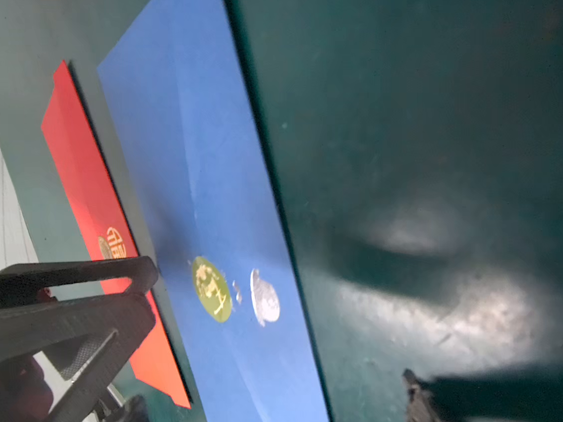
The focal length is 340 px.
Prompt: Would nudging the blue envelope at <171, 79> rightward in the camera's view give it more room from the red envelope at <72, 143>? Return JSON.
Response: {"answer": "yes"}

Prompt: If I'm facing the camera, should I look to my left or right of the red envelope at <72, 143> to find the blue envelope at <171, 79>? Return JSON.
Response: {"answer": "left"}

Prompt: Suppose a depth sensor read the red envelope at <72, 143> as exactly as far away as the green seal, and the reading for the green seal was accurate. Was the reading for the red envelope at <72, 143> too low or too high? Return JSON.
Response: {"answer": "too low"}

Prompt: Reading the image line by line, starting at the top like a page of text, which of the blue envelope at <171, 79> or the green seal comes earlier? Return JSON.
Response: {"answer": "the blue envelope"}

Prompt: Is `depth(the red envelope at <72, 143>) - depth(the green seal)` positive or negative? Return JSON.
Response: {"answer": "positive"}

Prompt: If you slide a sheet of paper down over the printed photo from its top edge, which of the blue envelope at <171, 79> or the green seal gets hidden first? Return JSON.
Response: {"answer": "the blue envelope"}

